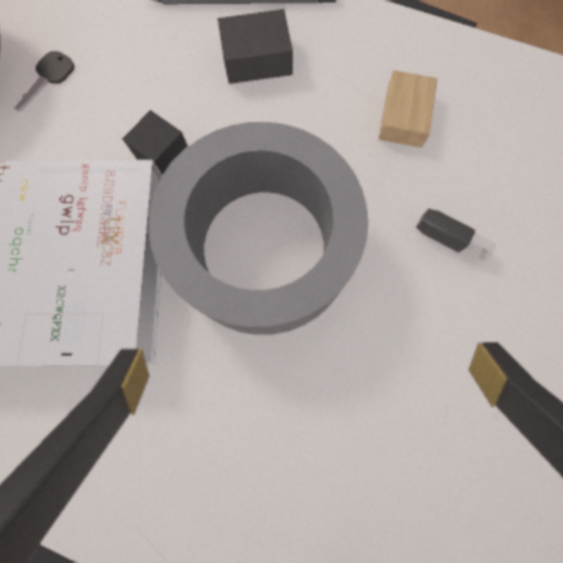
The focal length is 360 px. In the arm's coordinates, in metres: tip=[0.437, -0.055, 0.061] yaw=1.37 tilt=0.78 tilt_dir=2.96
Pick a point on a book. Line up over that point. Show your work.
Book: at (31, 263)
Going straight down, the gripper lands at: (298, 362)
Gap right in the image ≈ -0.145 m
Gap up in the image ≈ 0.055 m
Image right, in the arm's axes = (cos(yaw), sin(yaw)) = (cos(1.37), sin(1.37)) = (0.199, 0.980)
Image up, in the arm's axes = (-sin(yaw), cos(yaw)) = (-0.980, 0.199)
Move = gap right × image right + gap up × image up = -0.145 × (0.199, 0.980) + 0.055 × (-0.980, 0.199) = (-0.083, -0.131) m
Target = tip + move = (0.437, -0.055) + (-0.083, -0.131) = (0.354, -0.186) m
Distance to move = √((-0.083)² + (-0.131)²) = 0.155 m
Lined up before the move (within 0.02 m)? 0.155 ≥ 0.02, so no
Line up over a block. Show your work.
Block: at (156, 141)
Going straight down, the gripper lands at: (298, 362)
Gap right in the image ≈ -0.083 m
Gap up in the image ≈ 0.132 m
Image right, in the arm's axes = (cos(yaw), sin(yaw)) = (cos(1.37), sin(1.37)) = (0.199, 0.980)
Image up, in the arm's axes = (-sin(yaw), cos(yaw)) = (-0.980, 0.199)
Move = gap right × image right + gap up × image up = -0.083 × (0.199, 0.980) + 0.132 × (-0.980, 0.199) = (-0.146, -0.055) m
Target = tip + move = (0.437, -0.055) + (-0.146, -0.055) = (0.291, -0.110) m
Distance to move = √((-0.146)² + (-0.055)²) = 0.156 m
Lined up before the move (within 0.02 m)? 0.156 ≥ 0.02, so no
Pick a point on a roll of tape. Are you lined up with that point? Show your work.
Roll of tape: at (236, 176)
Going straight down, the gripper lands at: (298, 362)
Gap right in the image ≈ -0.034 m
Gap up in the image ≈ 0.107 m
Image right, in the arm's axes = (cos(yaw), sin(yaw)) = (cos(1.37), sin(1.37)) = (0.199, 0.980)
Image up, in the arm's axes = (-sin(yaw), cos(yaw)) = (-0.980, 0.199)
Move = gap right × image right + gap up × image up = -0.034 × (0.199, 0.980) + 0.107 × (-0.980, 0.199) = (-0.112, -0.012) m
Target = tip + move = (0.437, -0.055) + (-0.112, -0.012) = (0.325, -0.067) m
Distance to move = √((-0.112)² + (-0.012)²) = 0.113 m
Lined up (within 0.02 m)? 0.113 ≥ 0.02, so no
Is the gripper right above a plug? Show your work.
Plug: at (455, 235)
Going straight down, the gripper lands at: (298, 362)
Gap right in the image ≈ 0.095 m
Gap up in the image ≈ 0.072 m
Image right, in the arm's axes = (cos(yaw), sin(yaw)) = (cos(1.37), sin(1.37)) = (0.199, 0.980)
Image up, in the arm's axes = (-sin(yaw), cos(yaw)) = (-0.980, 0.199)
Move = gap right × image right + gap up × image up = 0.095 × (0.199, 0.980) + 0.072 × (-0.980, 0.199) = (-0.052, 0.107) m
Target = tip + move = (0.437, -0.055) + (-0.052, 0.107) = (0.385, 0.052) m
Distance to move = √((-0.052)² + 0.107²) = 0.119 m
Lined up (within 0.02 m)? 0.119 ≥ 0.02, so no
